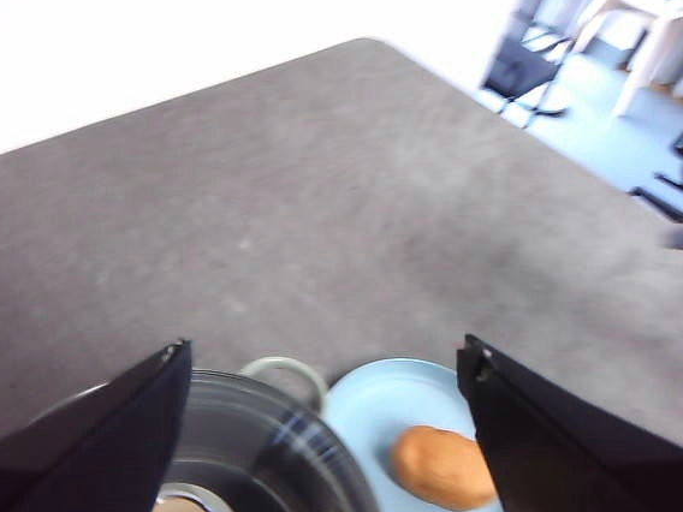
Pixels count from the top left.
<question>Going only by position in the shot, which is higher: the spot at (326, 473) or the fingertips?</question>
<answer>the fingertips</answer>
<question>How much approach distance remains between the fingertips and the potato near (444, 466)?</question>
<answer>around 23.8 cm</answer>
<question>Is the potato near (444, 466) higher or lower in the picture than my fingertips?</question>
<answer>lower</answer>
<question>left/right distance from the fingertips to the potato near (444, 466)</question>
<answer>right 9.5 cm</answer>
